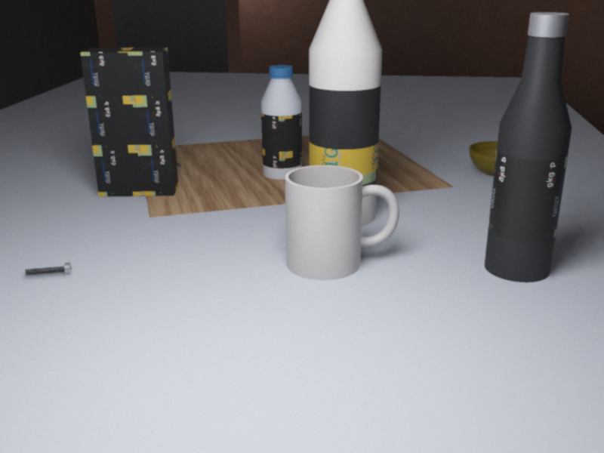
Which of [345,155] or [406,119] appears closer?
[345,155]

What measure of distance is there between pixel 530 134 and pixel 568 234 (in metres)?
0.198

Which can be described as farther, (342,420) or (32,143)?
(32,143)

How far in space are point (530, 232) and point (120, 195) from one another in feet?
1.609

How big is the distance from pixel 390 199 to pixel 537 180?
0.130m

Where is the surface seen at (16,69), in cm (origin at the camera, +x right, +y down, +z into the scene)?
(-58.2, -32.1, 135.4)

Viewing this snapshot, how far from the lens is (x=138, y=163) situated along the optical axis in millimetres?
809

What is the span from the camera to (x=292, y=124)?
862mm

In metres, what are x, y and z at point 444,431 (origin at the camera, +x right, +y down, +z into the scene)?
(0.089, 0.128, 0.415)

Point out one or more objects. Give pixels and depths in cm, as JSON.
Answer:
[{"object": "box", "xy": [130, 121], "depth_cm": 78.9}, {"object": "bolt", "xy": [50, 269], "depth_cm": 61.7}, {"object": "bottle", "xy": [281, 124], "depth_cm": 85.8}]

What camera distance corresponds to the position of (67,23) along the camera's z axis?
156.0 cm

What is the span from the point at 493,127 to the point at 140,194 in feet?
2.080

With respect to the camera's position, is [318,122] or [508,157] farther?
[318,122]

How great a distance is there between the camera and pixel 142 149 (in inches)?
31.60

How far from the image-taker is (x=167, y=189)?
82.3 cm

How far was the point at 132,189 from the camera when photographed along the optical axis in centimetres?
82.1

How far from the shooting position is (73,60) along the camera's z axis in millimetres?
1597

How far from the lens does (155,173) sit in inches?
32.07
